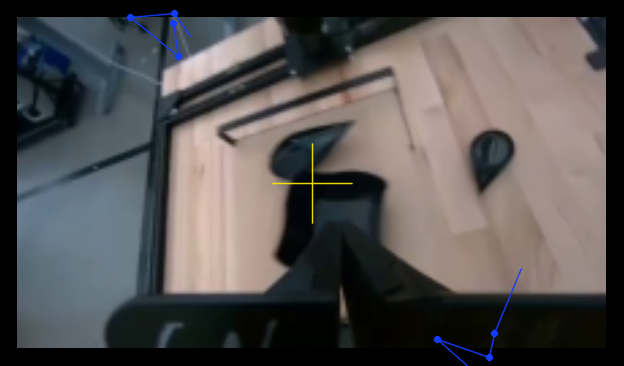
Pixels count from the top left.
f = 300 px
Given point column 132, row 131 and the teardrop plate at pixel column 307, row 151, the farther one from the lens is point column 132, row 131.
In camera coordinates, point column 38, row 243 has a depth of two hundred twelve centimetres.
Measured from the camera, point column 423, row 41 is forty-nine centimetres away.
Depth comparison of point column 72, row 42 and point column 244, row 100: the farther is point column 72, row 42.
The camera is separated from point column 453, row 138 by forty-two centimetres.
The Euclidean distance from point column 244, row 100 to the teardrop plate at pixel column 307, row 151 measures thirty-five centimetres.
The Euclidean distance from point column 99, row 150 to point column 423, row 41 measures two hundred fifty-two centimetres.
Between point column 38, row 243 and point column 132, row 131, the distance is one hundred four centimetres.
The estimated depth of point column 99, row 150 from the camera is two hundred twenty-four centimetres.
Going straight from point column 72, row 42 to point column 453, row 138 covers two hundred eighty-five centimetres.
